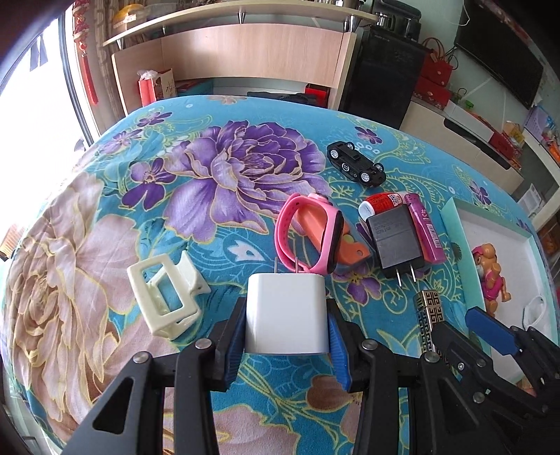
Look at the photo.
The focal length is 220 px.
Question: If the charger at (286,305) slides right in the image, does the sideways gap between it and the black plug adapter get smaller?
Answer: yes

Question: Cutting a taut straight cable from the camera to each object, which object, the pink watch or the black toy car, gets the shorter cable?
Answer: the pink watch

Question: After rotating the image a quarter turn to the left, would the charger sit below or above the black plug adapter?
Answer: below

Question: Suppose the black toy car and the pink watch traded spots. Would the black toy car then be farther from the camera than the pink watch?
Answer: no

